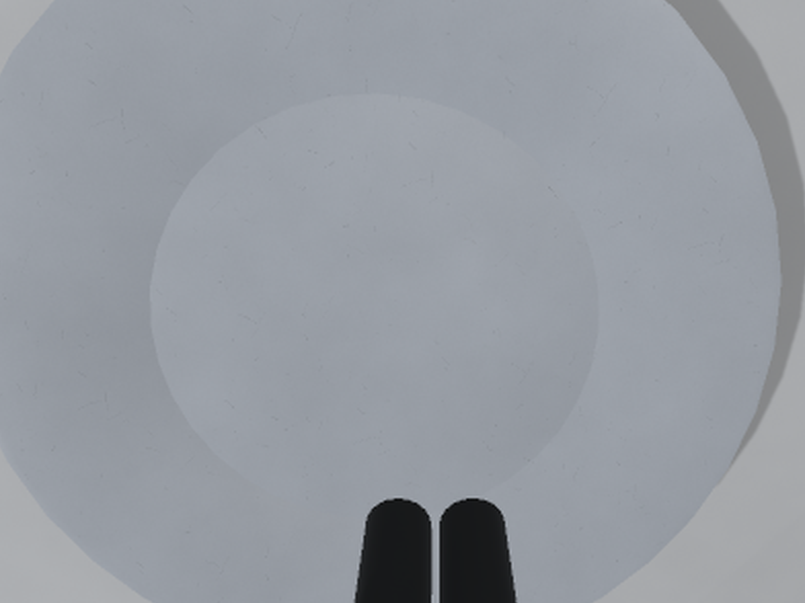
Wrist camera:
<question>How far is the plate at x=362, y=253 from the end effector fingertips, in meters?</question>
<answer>0.140</answer>
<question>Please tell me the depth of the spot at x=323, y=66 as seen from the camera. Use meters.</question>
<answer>0.214</answer>
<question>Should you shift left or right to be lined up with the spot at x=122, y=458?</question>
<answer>left</answer>
